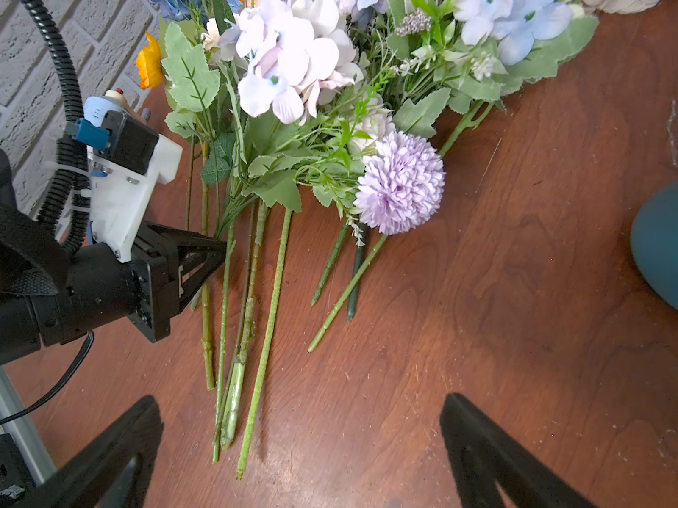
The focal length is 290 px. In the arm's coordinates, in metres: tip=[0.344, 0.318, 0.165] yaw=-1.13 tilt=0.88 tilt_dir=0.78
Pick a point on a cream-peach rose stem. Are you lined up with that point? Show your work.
Cream-peach rose stem: pixel (287, 221)
Where the gripper would land if lowered vertically: (368, 379)
Offset right in the image ≈ -0.071 m
Offset up in the image ≈ 0.141 m
Image right, in the arm's axes = (cos(yaw), sin(yaw)) = (cos(-1.13), sin(-1.13)) = (0.427, -0.904)
Image up, in the arm's axes = (-sin(yaw), cos(yaw)) = (0.904, 0.427)
Move = offset right · image right + offset up · image up = -0.071 · (0.427, -0.904) + 0.141 · (0.904, 0.427) = (0.097, 0.124) m
New position = tip + move = (0.344, 0.318) + (0.097, 0.124) = (0.441, 0.442) m
Length of the move = √(0.097² + 0.124²) = 0.157 m
Lined up (within 0.02 m)? 0.157 ≥ 0.02, so no
